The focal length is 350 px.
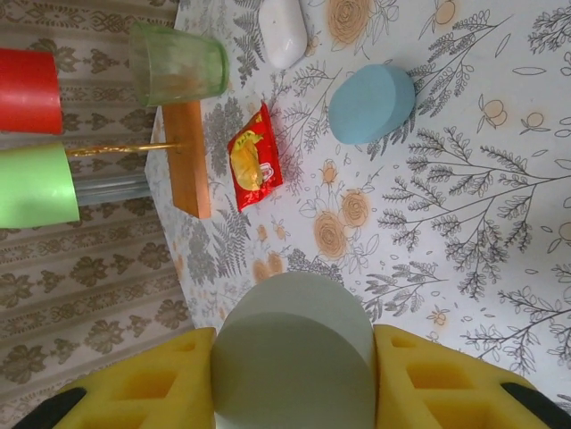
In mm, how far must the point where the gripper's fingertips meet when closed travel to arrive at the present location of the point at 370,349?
23

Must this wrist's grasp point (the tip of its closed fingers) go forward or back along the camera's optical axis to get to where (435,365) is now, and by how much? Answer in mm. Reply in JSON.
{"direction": "back", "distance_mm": 22}

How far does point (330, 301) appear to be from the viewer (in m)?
0.085

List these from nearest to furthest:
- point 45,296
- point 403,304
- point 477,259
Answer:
1. point 477,259
2. point 403,304
3. point 45,296

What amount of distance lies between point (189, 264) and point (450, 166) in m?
0.541

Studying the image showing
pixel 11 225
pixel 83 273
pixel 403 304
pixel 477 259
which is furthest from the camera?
pixel 83 273

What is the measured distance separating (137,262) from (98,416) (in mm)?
800

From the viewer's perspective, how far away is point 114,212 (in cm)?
82.0

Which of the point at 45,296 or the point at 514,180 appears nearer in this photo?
the point at 514,180

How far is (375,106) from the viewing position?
209 mm

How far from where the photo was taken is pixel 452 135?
198 mm

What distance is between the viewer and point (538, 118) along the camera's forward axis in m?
0.163

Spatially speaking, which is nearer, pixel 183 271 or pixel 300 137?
pixel 300 137

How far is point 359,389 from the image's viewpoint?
0.243 feet

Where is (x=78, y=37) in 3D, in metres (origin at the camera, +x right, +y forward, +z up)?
(-0.296, 0.485, 0.249)

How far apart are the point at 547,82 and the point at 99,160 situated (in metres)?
0.791

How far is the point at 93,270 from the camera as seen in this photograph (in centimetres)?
74.5

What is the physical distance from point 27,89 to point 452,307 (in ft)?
1.339

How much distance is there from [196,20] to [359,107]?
329 mm

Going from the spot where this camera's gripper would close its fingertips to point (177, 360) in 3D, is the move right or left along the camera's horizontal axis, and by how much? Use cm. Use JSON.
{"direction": "left", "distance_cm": 2.5}

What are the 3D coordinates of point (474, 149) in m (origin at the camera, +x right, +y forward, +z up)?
(0.102, 0.190, 0.035)

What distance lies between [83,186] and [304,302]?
850 mm

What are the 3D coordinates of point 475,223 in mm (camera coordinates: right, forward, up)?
(107, 197, -5)

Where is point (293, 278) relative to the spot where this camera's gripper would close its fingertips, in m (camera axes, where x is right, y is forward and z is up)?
(0.000, 0.001, 0.018)

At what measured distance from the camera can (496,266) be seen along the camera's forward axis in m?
0.191

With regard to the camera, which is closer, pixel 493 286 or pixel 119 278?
pixel 493 286

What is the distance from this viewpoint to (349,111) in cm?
22.6
